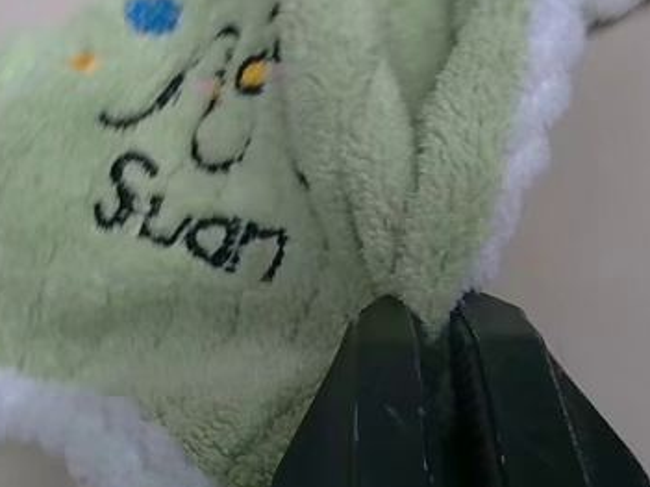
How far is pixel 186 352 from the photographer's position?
117 mm

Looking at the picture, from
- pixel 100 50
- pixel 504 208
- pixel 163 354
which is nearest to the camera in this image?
pixel 504 208

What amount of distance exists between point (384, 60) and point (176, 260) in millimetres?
48

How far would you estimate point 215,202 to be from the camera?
0.128m

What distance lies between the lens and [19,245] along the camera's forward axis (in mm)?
136

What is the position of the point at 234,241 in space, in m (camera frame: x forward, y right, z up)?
(0.121, -0.015, 0.000)

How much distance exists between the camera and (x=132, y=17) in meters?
0.163

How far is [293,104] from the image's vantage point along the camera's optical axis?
0.370 feet

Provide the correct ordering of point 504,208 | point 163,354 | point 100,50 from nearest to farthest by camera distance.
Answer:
point 504,208 → point 163,354 → point 100,50

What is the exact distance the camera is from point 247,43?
0.143 metres

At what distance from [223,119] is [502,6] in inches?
2.25

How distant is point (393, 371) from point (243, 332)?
44 mm

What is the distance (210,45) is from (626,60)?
3.21 inches

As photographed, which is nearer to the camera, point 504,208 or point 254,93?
point 504,208

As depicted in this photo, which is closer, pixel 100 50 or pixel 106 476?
pixel 106 476

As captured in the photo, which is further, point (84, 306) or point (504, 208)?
point (84, 306)

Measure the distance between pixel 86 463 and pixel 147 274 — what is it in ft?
0.104

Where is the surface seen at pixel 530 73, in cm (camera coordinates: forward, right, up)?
(9.7, 2.8, 2.3)

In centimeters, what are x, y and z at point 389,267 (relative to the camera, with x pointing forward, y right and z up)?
(9.4, 0.8, -0.3)

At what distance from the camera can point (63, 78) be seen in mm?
158

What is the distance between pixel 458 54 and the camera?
0.103m

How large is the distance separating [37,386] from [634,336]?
3.72 inches

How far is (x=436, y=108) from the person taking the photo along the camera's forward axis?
100mm
